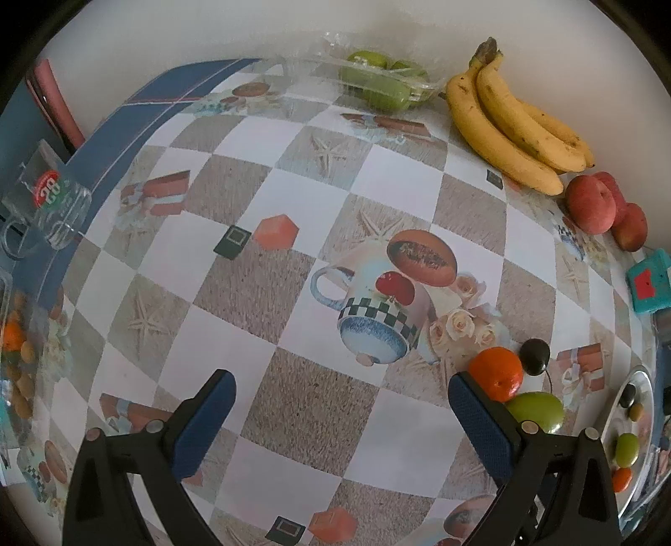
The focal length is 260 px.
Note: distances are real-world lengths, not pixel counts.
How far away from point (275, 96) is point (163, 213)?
18.7 cm

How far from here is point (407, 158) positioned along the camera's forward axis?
0.652ft

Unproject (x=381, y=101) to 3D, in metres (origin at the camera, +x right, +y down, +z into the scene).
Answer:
(0.043, -0.202, 0.210)

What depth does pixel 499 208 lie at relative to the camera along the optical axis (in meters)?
0.190

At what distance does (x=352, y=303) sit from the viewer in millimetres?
160

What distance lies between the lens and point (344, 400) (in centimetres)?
14.2

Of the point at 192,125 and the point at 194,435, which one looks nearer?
the point at 194,435

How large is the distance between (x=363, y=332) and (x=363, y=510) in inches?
4.65

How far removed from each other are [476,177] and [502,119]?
0.252 ft

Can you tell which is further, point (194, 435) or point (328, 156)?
point (328, 156)

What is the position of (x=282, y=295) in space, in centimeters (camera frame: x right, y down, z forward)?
(-3.6, 0.0, 15.9)

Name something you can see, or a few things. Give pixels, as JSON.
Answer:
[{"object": "plain white wall", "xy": [209, 30]}]

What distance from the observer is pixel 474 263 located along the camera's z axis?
173mm

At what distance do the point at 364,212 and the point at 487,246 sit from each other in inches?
4.01

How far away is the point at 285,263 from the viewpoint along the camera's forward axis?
0.165m

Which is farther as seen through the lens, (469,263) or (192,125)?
(192,125)

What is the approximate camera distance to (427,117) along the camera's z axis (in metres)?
0.232

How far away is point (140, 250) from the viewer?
0.162 m
